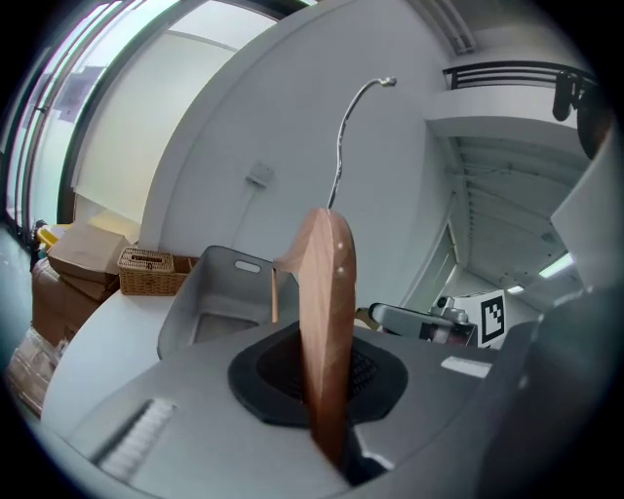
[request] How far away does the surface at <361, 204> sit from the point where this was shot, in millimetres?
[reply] It's 801 millimetres away.
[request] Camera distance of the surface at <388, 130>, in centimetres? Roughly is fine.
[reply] The surface at <388, 130> sits about 70 centimetres away.
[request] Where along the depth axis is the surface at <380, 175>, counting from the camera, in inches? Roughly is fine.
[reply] Depth: 31 inches.
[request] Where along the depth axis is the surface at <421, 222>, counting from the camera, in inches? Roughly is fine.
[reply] Somewhere near 48 inches.
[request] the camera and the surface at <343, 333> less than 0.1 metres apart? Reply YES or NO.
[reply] YES
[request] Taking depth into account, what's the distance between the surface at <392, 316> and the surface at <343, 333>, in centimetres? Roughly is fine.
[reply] About 13 centimetres, straight-line.
